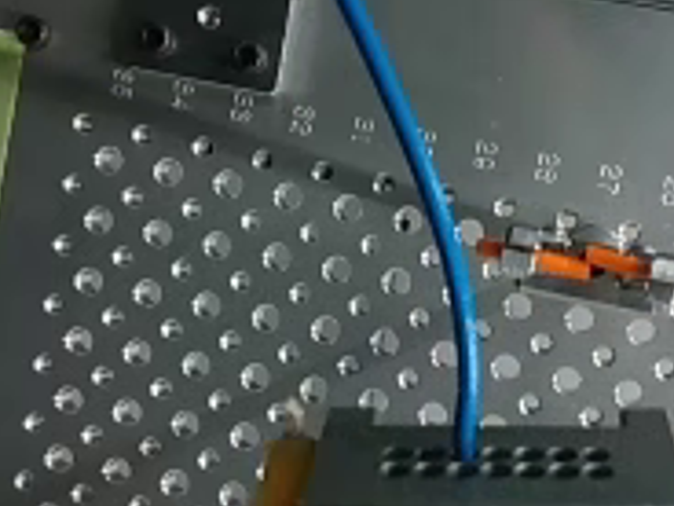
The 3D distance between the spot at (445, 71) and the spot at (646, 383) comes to 12 centimeters.
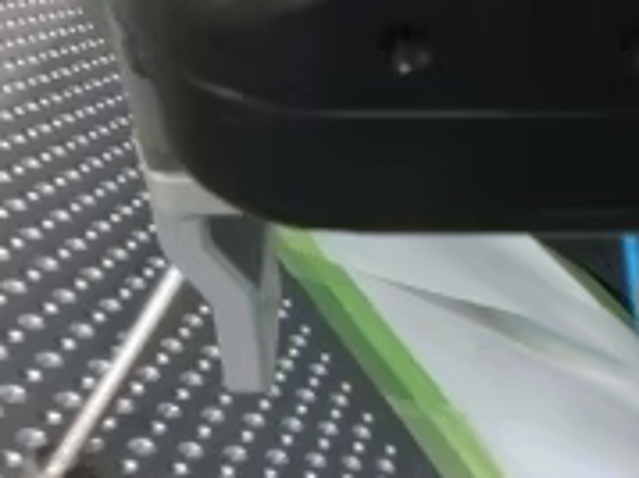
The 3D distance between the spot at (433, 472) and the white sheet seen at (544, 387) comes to 20 centimeters.
